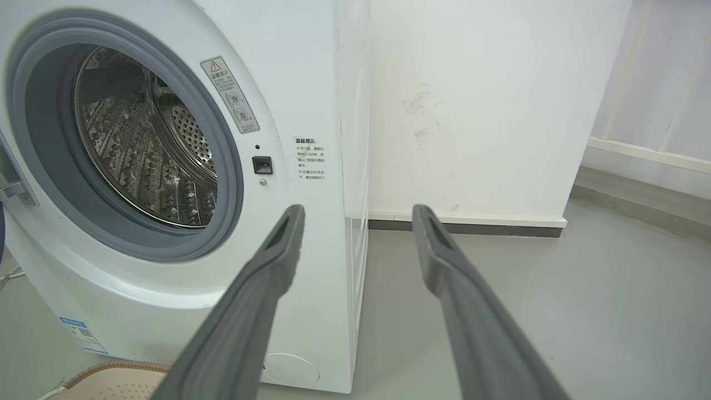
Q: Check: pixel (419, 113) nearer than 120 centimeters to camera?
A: yes
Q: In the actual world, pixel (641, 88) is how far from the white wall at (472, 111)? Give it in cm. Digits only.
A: 92.3
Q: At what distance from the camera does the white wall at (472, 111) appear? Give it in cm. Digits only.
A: 82.6
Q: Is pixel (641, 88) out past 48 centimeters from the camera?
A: yes
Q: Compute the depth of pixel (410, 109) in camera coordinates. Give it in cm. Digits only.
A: 85.0
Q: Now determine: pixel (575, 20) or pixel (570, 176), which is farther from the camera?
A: pixel (570, 176)
